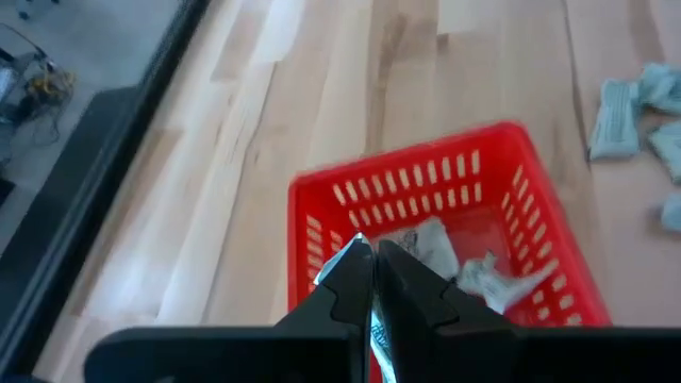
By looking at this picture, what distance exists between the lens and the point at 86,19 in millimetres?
2704

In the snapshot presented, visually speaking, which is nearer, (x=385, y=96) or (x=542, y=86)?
(x=542, y=86)

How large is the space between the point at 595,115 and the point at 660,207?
6.1 cm

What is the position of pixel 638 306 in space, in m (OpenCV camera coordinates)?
(0.132, 0.050, 0.152)

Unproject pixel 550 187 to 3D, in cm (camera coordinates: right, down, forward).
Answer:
(8.1, -0.3, 13.4)

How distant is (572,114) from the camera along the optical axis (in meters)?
0.201

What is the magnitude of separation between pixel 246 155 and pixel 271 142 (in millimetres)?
24

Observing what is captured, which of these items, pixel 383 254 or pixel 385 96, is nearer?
pixel 383 254

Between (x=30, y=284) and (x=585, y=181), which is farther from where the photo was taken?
(x=30, y=284)

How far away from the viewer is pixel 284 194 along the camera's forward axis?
9.68 inches

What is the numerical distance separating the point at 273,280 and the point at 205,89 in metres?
0.214

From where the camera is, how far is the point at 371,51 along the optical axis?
0.281 metres

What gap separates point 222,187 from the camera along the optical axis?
0.881 ft

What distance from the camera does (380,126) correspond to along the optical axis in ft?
0.802

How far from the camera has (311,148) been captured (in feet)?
0.841

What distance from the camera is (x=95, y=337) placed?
24.5 cm

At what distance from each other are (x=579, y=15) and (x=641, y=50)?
4.7cm
